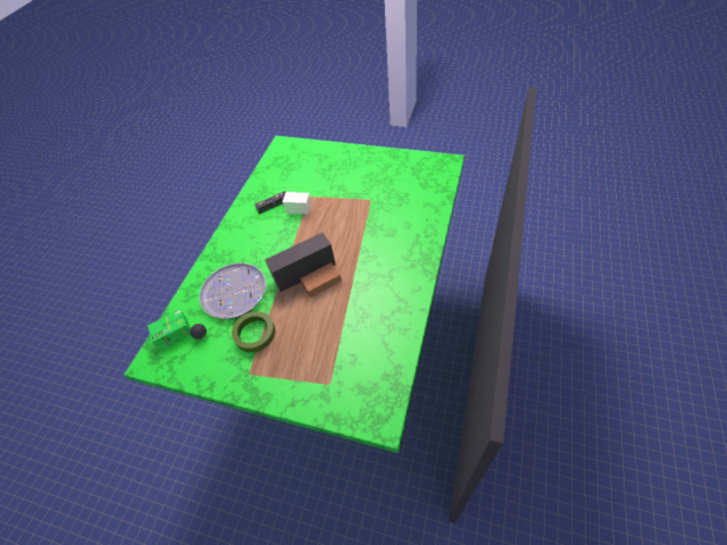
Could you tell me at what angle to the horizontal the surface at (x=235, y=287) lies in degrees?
0°

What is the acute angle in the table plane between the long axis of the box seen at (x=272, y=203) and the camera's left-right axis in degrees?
30°

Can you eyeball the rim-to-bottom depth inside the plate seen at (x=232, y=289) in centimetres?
1.0 cm

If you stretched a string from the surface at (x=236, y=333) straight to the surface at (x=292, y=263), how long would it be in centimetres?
22.1 cm

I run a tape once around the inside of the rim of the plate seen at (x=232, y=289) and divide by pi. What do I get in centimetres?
17.6 cm

